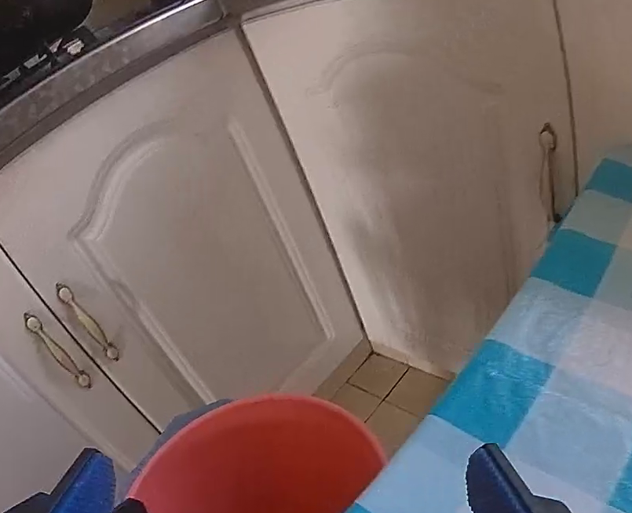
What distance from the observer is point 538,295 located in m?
0.26

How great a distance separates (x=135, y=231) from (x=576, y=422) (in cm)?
52.8

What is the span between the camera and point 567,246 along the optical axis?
28.9 cm

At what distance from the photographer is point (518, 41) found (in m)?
0.39

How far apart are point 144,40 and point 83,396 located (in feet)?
1.48

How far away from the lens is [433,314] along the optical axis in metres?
0.75

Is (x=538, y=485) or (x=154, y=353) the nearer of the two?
(x=538, y=485)

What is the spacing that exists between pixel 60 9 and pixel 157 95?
10.24 inches

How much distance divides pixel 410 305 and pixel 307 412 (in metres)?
0.46

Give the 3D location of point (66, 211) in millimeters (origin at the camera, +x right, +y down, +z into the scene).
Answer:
(-286, -60, 506)

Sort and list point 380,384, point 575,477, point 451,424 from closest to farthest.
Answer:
1. point 575,477
2. point 451,424
3. point 380,384

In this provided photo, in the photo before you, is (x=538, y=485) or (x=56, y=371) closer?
(x=538, y=485)

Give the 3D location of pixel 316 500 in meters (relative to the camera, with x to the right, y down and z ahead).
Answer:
(0.002, 0.241, 0.439)

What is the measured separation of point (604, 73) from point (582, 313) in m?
0.24

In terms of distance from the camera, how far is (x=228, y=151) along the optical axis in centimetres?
65.1

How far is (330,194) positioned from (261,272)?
0.519 feet

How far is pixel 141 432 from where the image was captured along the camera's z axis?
628mm

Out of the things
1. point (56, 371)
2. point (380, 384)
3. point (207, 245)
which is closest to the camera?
point (56, 371)

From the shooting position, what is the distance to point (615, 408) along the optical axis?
190 millimetres

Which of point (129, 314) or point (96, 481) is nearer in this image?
point (96, 481)

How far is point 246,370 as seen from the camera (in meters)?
0.75

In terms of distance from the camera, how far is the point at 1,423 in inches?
18.73

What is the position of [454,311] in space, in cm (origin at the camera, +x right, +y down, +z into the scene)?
(21.0, 7.9, 70.8)
